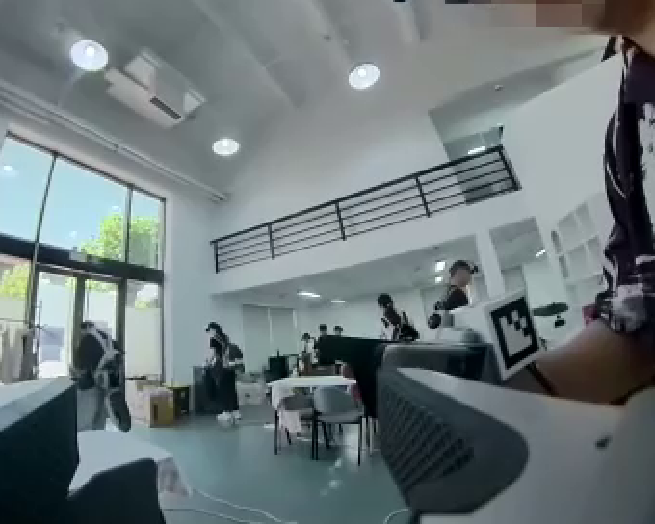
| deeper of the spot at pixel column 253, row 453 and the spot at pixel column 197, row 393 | The spot at pixel column 197, row 393. |
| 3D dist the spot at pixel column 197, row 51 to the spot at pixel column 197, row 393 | 6.39 m. |
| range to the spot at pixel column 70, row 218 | 3.55 m. |
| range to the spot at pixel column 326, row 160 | 5.89 m. |
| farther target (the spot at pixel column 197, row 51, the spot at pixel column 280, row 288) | The spot at pixel column 280, row 288. |
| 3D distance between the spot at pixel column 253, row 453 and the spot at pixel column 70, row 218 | 4.58 m. |
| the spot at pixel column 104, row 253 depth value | 4.12 m. |
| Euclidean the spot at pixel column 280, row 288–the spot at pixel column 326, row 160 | 2.93 m. |
